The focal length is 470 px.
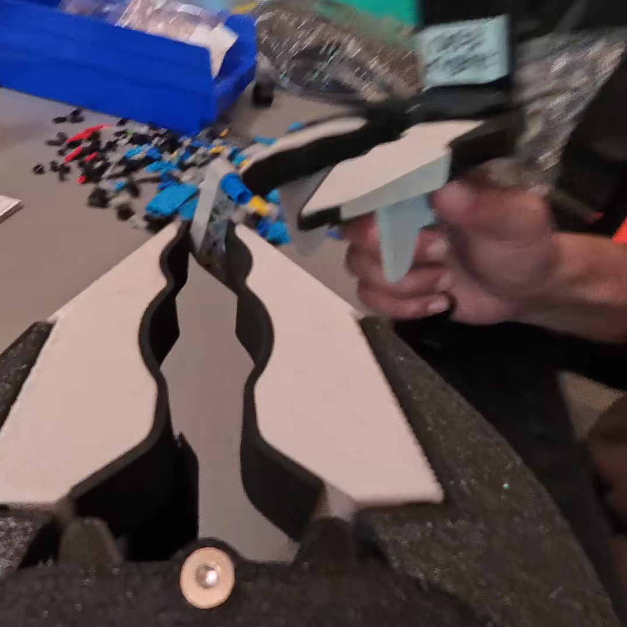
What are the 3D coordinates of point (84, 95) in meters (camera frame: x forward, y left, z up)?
(0.486, 0.268, 0.256)

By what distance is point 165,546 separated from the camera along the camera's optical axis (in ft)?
0.654

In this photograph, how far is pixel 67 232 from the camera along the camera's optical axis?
1.075ft

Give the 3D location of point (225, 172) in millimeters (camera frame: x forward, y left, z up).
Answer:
(120, 24, 38)

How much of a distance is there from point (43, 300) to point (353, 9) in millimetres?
815

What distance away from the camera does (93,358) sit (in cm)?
7.9

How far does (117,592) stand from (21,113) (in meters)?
0.563

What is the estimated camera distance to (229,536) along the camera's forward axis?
0.212 metres

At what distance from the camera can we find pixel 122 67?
1.504ft

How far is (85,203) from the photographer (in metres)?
0.360

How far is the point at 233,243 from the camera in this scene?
4.84 inches

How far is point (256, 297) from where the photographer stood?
0.102m

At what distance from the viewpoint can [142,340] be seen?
0.085 meters

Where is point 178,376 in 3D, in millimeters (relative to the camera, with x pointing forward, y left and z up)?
(264, 79, -35)
